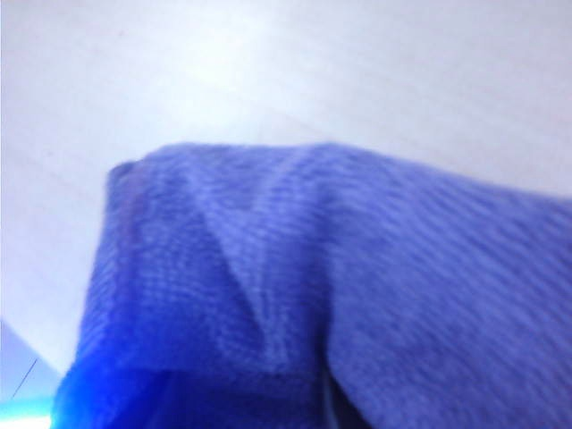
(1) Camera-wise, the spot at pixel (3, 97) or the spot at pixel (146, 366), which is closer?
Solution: The spot at pixel (146, 366) is closest.
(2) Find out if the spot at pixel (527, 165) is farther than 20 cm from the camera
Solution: Nope
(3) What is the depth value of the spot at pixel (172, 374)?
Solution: 9 cm, roughly.
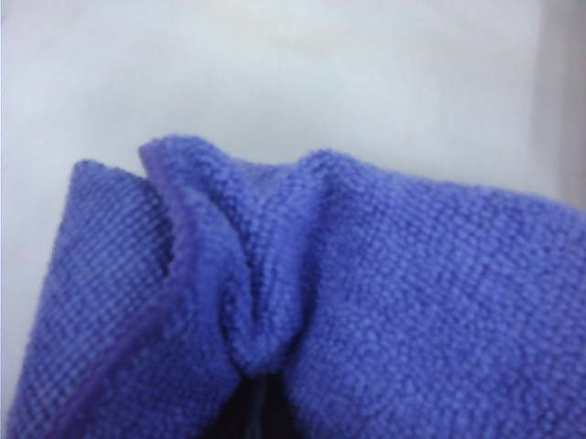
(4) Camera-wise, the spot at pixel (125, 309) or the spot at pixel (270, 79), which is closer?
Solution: The spot at pixel (125, 309) is closest.
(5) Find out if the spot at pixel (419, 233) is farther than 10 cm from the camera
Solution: Nope
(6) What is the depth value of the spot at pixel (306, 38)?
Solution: 14 cm, roughly.
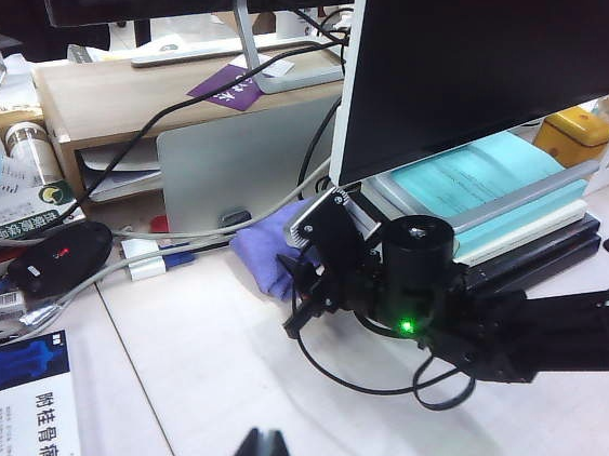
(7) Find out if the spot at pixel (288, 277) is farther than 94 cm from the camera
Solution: Nope
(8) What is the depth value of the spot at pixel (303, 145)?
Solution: 64 cm, roughly.
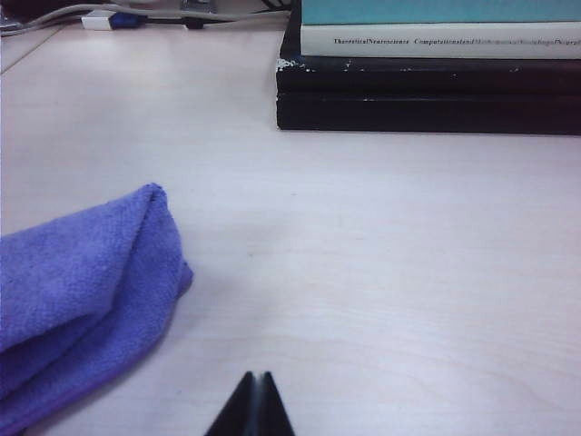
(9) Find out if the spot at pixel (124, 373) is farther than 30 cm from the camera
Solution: Nope
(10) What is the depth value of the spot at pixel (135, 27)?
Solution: 54 cm, roughly.
